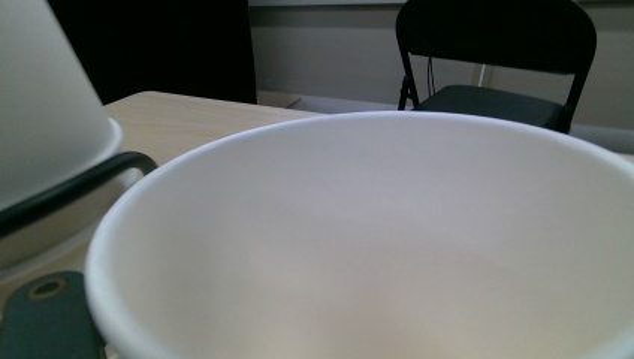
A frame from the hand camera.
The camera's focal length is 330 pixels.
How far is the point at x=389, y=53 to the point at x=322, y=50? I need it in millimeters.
about 321 millimeters
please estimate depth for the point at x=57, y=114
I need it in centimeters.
about 9.4 centimeters
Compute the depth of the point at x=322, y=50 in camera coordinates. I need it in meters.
about 1.519 meters
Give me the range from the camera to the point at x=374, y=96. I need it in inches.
about 60.2 inches
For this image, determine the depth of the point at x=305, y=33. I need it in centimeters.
about 151.1 centimeters
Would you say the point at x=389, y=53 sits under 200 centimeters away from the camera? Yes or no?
yes
